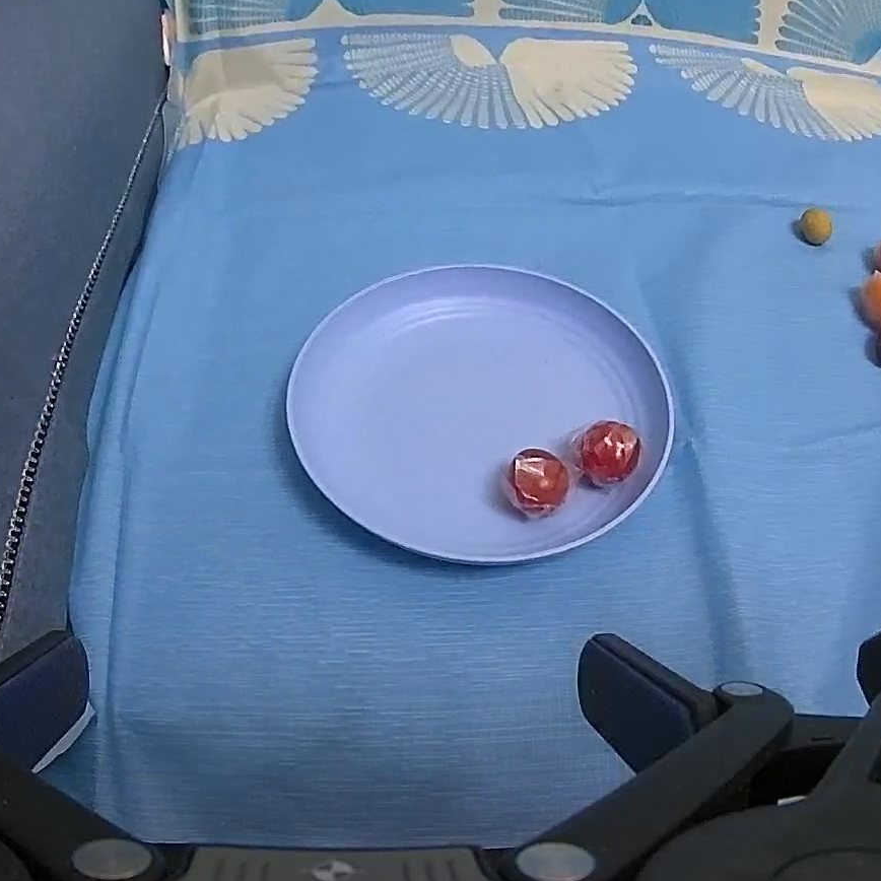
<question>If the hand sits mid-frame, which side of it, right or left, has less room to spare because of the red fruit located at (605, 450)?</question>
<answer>right</answer>
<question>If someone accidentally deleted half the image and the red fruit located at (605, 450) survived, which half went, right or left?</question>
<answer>left</answer>
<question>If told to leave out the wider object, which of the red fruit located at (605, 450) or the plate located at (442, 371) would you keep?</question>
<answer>the red fruit</answer>
